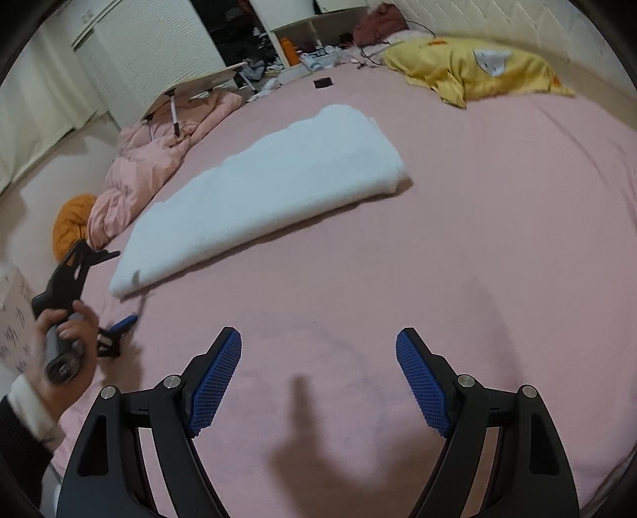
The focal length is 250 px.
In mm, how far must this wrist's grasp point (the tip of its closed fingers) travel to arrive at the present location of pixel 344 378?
41

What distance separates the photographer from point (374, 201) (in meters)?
0.236

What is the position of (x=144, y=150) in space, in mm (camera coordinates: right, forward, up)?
(-623, 647, 424)

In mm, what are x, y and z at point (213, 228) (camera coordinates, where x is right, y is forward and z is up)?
(-124, 272, 47)

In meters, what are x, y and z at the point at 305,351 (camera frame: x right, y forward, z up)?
(-0.008, 0.167, -0.059)

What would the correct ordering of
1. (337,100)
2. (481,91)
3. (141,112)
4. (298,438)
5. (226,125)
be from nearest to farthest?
(298,438)
(481,91)
(337,100)
(226,125)
(141,112)

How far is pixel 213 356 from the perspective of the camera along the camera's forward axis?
86 millimetres

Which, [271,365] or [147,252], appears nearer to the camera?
[271,365]

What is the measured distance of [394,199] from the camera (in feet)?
0.748

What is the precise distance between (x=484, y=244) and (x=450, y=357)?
0.095 metres

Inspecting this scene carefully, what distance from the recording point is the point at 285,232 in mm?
257

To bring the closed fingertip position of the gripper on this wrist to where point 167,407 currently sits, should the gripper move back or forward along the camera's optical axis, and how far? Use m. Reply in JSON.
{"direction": "back", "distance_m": 0.073}

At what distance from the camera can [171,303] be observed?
0.260 metres

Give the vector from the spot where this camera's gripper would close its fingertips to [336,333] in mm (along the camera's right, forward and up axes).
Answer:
(12, 38, -10)

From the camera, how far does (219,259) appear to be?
0.274 meters

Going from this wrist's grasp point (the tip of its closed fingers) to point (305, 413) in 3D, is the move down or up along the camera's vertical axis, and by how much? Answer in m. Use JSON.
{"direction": "down", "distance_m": 0.057}

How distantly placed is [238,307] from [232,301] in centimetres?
1.2

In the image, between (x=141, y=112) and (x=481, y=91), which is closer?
(x=481, y=91)

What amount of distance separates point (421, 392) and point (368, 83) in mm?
793

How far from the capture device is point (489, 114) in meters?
0.275

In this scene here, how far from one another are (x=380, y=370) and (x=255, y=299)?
0.125 meters

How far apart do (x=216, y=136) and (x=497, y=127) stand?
34.49 inches

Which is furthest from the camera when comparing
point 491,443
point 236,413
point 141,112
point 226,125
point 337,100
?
point 141,112

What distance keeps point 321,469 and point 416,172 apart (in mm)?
282

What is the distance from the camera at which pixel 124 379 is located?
21.4 cm

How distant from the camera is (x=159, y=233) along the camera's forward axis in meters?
0.350

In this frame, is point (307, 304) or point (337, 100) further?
point (337, 100)
